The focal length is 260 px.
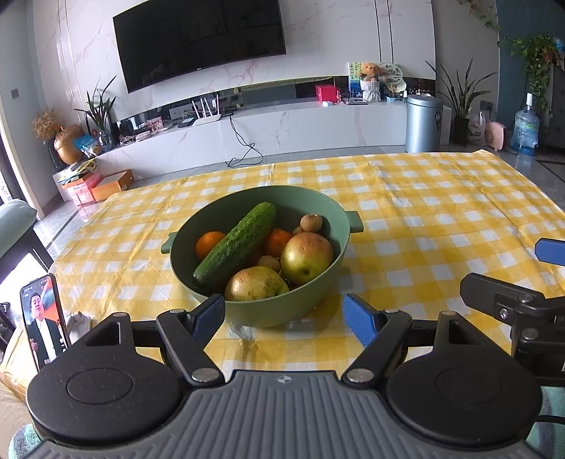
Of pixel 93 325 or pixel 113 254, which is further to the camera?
pixel 113 254

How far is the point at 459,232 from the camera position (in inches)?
13.80

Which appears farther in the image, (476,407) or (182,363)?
(182,363)

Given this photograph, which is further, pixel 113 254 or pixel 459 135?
pixel 459 135

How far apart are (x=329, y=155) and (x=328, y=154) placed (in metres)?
0.02

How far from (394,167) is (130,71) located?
198.3 centimetres

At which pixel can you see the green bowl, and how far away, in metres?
[198,226], 0.327 metres

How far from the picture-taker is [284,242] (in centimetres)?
33.5

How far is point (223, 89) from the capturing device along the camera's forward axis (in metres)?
1.71

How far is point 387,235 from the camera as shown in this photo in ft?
1.21

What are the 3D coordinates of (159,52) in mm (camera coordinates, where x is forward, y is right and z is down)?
(1390, -891, -1310)

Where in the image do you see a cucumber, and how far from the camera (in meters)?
(235, 244), 0.280 meters

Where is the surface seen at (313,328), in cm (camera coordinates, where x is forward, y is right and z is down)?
(26.8, 3.2, 9.9)

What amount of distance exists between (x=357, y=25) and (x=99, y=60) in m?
2.02

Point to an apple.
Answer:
(307, 258)

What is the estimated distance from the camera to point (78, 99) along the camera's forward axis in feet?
5.03

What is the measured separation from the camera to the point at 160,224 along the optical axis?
0.48 metres

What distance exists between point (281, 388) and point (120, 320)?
2.59 inches

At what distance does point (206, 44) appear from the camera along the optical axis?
140.3 cm

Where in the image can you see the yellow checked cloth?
(441, 219)

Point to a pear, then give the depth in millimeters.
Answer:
[256, 284], 243 millimeters

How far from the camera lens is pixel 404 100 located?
1.60m
